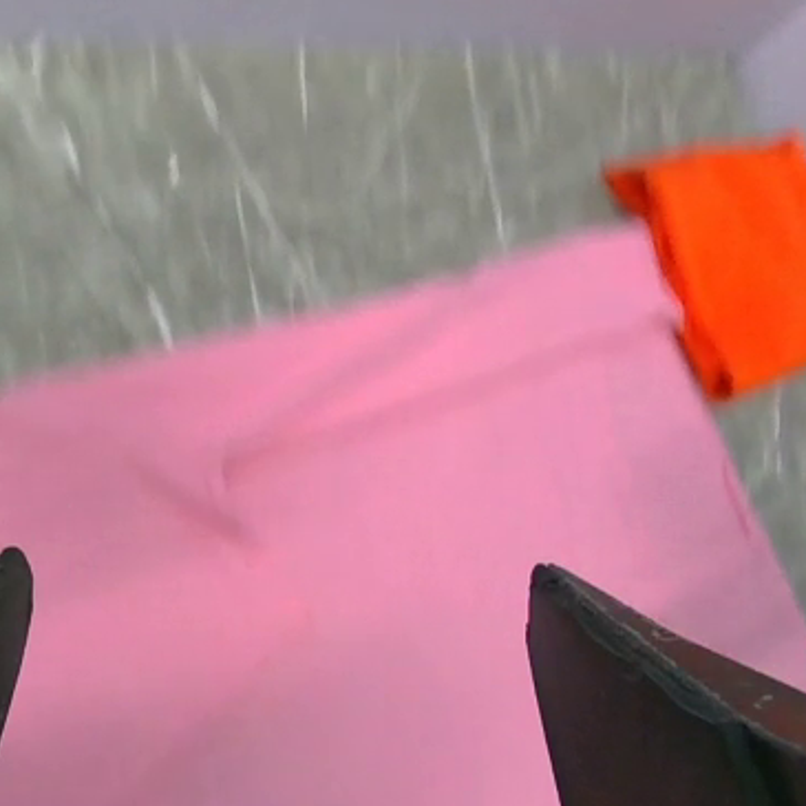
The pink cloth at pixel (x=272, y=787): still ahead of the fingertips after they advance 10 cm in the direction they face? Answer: no
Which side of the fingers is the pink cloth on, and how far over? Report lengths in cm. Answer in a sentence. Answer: The side-to-side move that centers the gripper on the pink cloth is 1.4 cm to the left.
